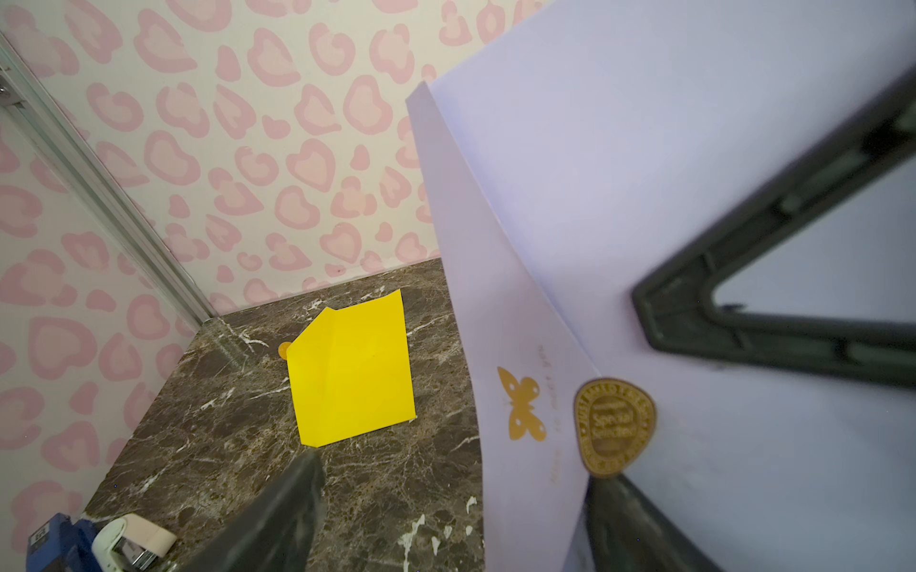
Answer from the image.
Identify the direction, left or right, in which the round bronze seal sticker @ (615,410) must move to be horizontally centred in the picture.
left
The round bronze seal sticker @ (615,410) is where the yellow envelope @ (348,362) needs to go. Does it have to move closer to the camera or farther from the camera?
closer
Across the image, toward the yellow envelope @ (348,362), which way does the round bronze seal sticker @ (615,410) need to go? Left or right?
left
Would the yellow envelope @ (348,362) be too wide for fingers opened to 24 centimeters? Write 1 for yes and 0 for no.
0
